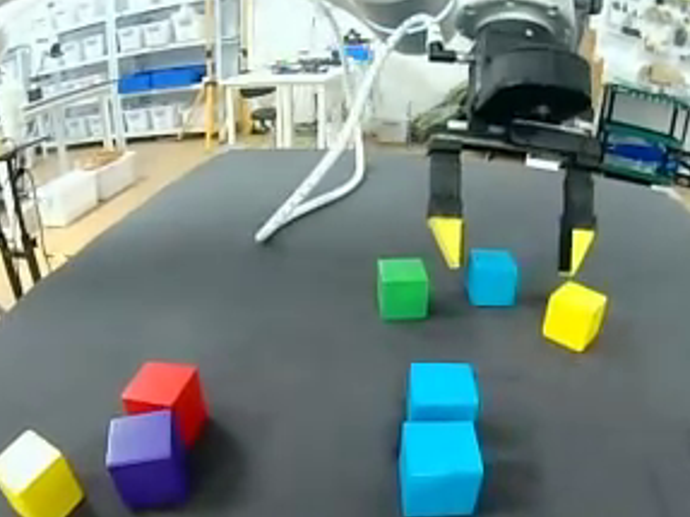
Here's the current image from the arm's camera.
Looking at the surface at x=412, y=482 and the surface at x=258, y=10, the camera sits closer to the surface at x=412, y=482.
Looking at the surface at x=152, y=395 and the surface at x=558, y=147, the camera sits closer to the surface at x=152, y=395.
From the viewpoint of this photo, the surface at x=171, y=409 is 21.4 centimetres away.
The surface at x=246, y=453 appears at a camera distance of 22.7 centimetres.
